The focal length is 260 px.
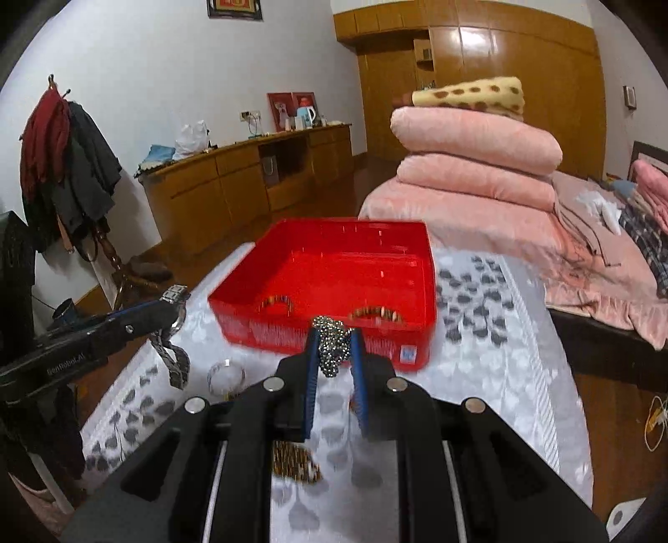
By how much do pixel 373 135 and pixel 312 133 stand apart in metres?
1.95

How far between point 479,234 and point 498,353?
51.4 centimetres

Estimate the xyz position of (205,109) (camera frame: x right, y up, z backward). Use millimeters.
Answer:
(-1077, 1355, -1598)

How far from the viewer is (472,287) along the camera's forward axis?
339mm

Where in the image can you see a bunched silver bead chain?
(332,347)

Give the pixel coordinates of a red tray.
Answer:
(426,267)

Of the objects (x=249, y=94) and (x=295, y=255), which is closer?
(x=295, y=255)

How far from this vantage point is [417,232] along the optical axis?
38.8 centimetres

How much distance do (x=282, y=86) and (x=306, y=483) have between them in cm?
299.8

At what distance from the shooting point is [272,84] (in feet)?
6.70

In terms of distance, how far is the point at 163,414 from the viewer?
0.681 ft

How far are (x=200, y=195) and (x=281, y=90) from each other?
1.65m

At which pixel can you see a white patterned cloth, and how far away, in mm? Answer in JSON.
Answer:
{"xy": [480, 334], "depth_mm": 266}

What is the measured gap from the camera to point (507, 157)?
0.65m

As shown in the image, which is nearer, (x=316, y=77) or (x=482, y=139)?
(x=482, y=139)

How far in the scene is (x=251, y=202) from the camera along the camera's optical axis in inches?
70.35

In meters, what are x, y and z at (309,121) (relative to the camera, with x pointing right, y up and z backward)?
(-0.241, 1.435, -2.109)

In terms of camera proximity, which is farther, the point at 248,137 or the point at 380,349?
the point at 248,137

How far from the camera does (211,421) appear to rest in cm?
6.1

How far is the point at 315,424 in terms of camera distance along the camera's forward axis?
0.21 meters
